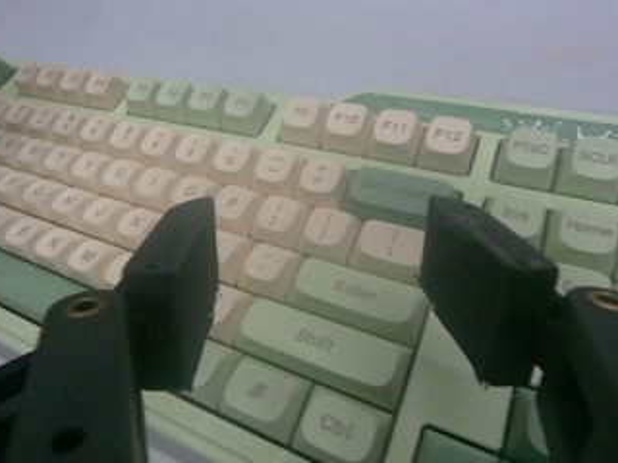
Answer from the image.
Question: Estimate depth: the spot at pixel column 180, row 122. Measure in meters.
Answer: 0.191 meters.

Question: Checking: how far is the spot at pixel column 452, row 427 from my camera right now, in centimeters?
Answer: 10.9 centimeters.

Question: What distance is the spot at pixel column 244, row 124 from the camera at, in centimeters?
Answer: 17.6 centimeters.

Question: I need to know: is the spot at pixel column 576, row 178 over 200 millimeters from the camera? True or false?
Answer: False.

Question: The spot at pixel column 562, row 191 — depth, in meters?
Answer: 0.137 meters.

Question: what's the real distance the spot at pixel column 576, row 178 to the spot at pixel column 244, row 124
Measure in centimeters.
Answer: 12.2 centimeters.

